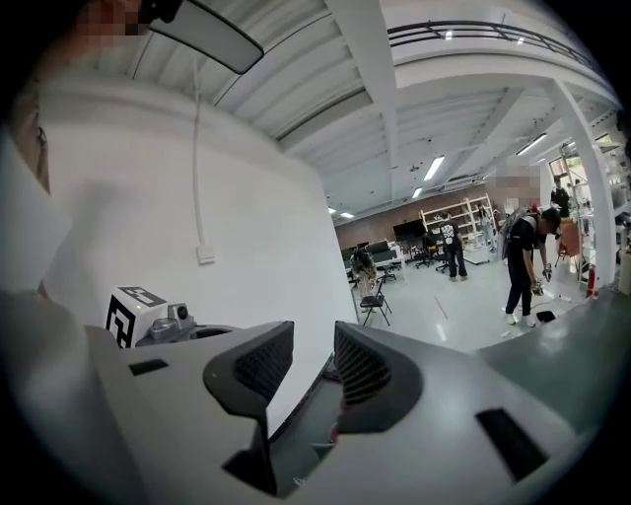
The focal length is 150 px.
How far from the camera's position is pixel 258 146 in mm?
1229

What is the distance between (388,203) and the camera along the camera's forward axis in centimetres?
519.6

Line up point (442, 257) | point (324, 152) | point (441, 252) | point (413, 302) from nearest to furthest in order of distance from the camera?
point (324, 152) < point (413, 302) < point (442, 257) < point (441, 252)

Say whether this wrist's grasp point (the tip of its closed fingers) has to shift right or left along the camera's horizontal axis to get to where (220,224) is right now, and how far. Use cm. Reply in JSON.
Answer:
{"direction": "left", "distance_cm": 56.5}

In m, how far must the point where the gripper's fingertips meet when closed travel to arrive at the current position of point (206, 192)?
0.991

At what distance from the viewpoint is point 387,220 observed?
5185mm

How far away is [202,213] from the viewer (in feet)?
2.333

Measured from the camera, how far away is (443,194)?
441.9 cm

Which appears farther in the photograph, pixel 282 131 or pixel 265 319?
pixel 282 131

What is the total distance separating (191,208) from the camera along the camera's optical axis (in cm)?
65.8

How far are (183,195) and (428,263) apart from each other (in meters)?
6.402

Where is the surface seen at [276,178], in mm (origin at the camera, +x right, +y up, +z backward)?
(-387, 718, -1372)

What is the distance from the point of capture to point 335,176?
2.846 meters

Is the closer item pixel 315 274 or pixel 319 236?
pixel 315 274

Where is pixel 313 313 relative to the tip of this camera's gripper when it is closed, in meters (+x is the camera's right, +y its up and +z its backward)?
(-0.016, -0.563, -1.279)

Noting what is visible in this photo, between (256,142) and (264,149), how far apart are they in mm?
108

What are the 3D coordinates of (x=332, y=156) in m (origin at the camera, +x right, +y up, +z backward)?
(0.281, 1.521, -2.172)

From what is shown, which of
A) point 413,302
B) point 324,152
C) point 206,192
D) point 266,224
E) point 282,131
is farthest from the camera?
point 413,302

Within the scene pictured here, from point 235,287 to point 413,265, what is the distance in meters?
6.345

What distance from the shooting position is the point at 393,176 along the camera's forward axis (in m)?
3.206

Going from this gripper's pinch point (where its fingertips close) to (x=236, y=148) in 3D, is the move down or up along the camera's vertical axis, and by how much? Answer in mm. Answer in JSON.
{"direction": "up", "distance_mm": 878}

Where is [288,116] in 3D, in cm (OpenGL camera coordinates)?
(-28.0, 138.2, -122.5)

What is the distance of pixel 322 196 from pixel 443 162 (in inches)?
137.60

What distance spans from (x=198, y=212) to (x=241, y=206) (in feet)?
1.017

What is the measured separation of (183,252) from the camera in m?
0.592

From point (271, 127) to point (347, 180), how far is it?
7.190ft
